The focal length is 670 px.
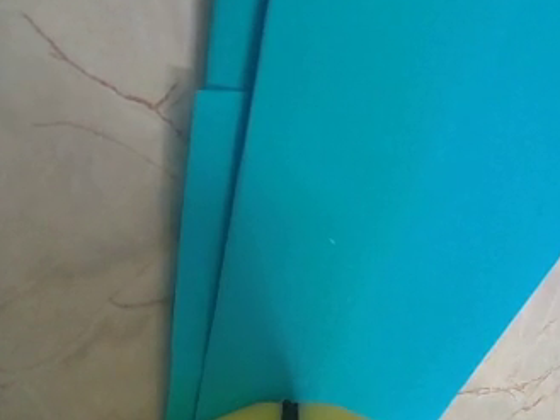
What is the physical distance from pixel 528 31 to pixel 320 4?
0.111 feet

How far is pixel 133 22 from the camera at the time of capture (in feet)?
0.221

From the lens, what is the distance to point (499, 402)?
5.20 inches

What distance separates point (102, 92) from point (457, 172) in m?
0.048

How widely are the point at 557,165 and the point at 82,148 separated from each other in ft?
0.234

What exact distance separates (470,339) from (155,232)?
2.26 inches

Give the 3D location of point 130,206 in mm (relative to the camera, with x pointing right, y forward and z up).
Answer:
(-16, 72, 0)

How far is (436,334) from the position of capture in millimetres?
101

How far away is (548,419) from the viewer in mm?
147

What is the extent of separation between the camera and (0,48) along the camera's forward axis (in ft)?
0.198

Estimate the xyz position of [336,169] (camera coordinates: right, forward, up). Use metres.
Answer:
(0.007, 0.079, 0.005)

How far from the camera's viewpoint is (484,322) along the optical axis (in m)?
0.107

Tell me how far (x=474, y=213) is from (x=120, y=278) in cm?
5.0

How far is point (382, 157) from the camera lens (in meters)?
0.082

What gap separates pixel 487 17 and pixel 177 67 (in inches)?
1.58

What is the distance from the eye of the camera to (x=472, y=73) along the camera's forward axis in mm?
85

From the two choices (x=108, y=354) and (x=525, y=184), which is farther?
(x=525, y=184)

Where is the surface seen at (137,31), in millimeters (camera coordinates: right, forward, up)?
(-15, 68, 18)

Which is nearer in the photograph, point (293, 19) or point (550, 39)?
point (293, 19)

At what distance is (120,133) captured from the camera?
0.228 ft

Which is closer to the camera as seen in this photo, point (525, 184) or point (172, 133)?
point (172, 133)
